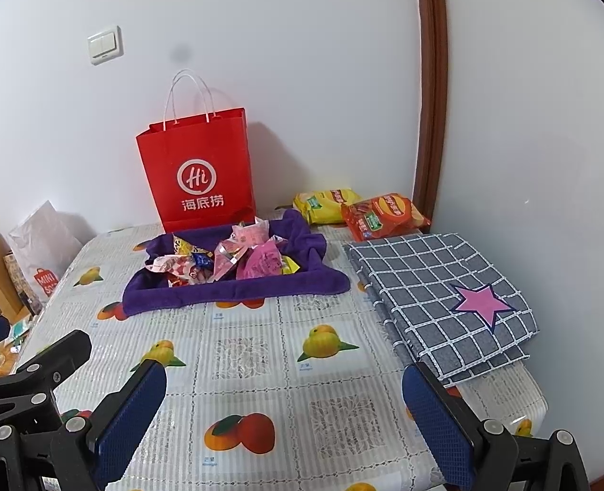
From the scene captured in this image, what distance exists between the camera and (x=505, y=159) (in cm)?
48.5

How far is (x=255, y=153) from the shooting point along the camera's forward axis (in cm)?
71.3

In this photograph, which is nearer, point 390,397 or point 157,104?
point 390,397

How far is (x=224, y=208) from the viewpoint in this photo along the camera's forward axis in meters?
0.650

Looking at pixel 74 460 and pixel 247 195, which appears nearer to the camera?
pixel 74 460

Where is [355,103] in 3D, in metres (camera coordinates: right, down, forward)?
(0.139, -0.364, 0.678)

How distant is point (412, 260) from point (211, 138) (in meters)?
0.460

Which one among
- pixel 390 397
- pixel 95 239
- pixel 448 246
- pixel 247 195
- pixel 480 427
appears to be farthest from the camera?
pixel 95 239

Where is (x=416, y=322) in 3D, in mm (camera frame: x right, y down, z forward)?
(164, 105, 383)

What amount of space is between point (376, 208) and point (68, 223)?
881 mm

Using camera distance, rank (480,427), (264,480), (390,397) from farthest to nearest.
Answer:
(390,397)
(264,480)
(480,427)

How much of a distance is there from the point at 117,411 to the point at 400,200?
68.5cm

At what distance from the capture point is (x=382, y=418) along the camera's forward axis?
293 millimetres

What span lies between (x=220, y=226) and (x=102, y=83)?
0.501 m

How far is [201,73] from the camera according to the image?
0.578 metres

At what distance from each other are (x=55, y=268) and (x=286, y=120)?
2.434 feet

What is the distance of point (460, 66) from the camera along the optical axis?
1.782 feet

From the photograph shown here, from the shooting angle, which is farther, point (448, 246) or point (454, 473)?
point (448, 246)

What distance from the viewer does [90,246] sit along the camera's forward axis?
671 millimetres

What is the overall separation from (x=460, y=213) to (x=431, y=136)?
0.223 m

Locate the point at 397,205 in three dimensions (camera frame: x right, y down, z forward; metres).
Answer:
(0.222, -0.095, 0.656)

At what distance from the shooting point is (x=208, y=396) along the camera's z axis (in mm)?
321

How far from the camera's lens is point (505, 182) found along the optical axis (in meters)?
0.499
